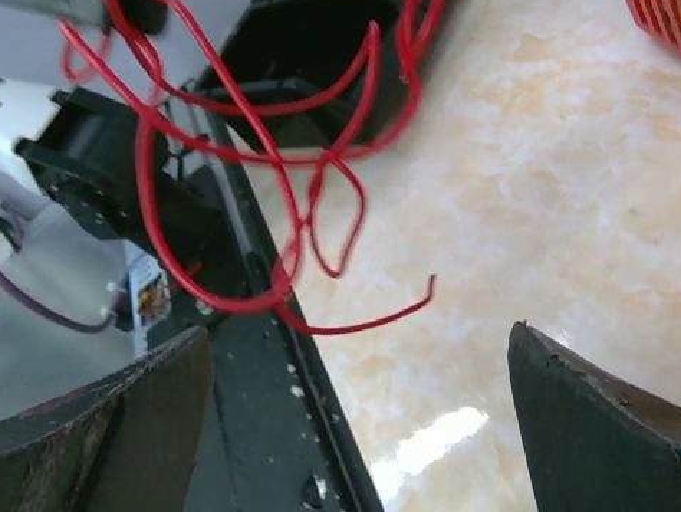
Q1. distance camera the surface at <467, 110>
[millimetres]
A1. In camera coordinates, the surface at <467, 110> has a depth of 406 mm.

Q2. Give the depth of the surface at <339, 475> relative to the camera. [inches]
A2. The camera sees the surface at <339, 475> at a depth of 12.1 in.

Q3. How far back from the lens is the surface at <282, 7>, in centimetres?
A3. The camera is separated from the surface at <282, 7> by 50.2 cm.

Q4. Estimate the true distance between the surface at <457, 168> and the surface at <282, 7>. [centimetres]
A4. The distance separating the surface at <457, 168> and the surface at <282, 7> is roughly 24.0 cm.

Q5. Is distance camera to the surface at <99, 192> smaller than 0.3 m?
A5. No.

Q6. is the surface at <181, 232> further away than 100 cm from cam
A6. No.

